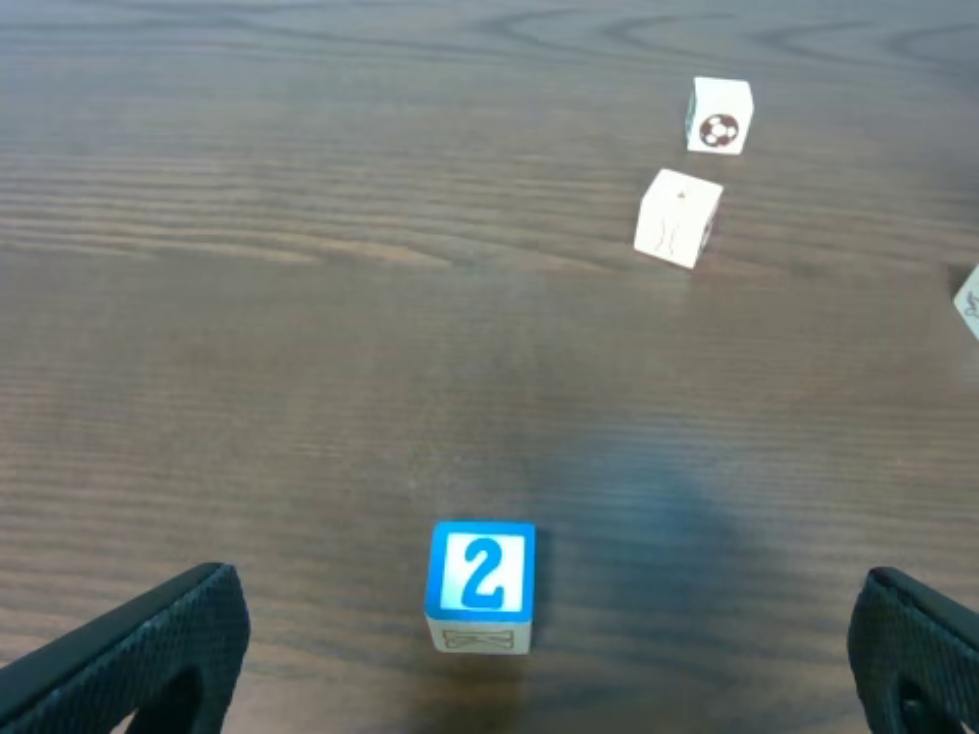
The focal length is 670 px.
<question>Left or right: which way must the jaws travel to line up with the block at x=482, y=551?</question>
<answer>left</answer>
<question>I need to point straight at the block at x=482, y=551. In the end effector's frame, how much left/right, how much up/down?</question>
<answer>1.7 cm left, 5.9 cm down</answer>
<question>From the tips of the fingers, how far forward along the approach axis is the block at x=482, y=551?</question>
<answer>roughly 7.7 cm</answer>
